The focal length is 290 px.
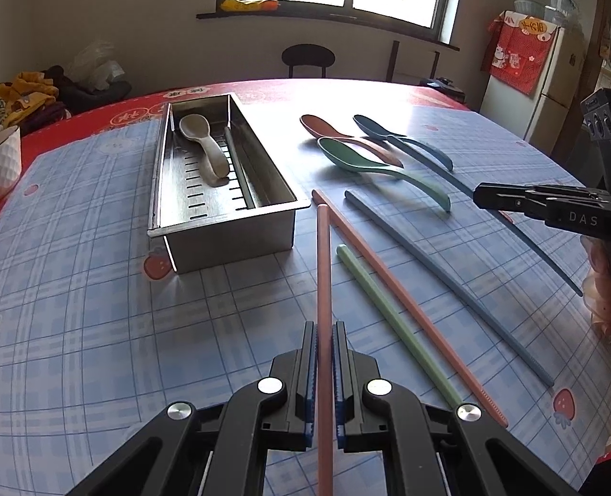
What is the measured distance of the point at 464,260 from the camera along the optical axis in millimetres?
207

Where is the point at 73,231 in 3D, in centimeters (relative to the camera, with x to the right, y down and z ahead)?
(-20.3, -1.5, 19.8)

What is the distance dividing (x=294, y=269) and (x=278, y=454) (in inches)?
4.44

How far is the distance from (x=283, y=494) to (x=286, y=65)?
57.28 inches

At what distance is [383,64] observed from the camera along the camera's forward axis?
136.8 centimetres

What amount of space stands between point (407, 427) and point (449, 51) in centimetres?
208.4

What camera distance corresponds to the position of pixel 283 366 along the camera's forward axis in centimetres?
9.0

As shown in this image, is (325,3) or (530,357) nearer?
(530,357)

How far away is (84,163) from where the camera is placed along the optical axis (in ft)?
0.940

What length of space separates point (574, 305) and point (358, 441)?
25.2 centimetres

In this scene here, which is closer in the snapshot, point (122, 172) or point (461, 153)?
point (122, 172)

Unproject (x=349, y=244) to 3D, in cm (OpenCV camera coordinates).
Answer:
(3.1, -0.2, 21.0)

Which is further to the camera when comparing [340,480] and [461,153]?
[461,153]

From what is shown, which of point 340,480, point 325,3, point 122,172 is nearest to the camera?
point 340,480

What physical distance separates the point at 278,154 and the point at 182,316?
211 mm

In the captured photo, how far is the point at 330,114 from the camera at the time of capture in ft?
1.411

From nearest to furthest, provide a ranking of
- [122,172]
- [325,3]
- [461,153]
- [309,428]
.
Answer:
[309,428]
[122,172]
[461,153]
[325,3]

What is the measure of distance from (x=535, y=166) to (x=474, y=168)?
0.697 feet

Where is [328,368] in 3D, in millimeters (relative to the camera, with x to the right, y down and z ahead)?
(9, 49, 112)

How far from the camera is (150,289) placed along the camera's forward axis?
0.166m

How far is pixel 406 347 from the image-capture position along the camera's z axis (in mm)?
151

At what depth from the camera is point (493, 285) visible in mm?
189

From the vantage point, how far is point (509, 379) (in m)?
0.133
